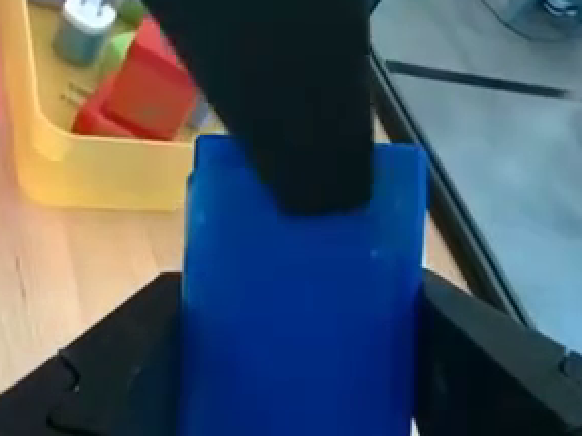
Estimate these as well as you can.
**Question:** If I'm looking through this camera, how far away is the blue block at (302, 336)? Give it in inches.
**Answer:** Roughly 4 in.

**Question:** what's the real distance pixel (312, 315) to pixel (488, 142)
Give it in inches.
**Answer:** Roughly 97 in.

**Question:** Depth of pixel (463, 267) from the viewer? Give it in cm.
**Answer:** Roughly 50 cm.

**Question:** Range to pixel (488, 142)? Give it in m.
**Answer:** Roughly 2.44 m.

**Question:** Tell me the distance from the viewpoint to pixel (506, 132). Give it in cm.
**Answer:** Roughly 256 cm.

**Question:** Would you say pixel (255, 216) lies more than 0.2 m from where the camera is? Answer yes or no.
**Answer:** No.

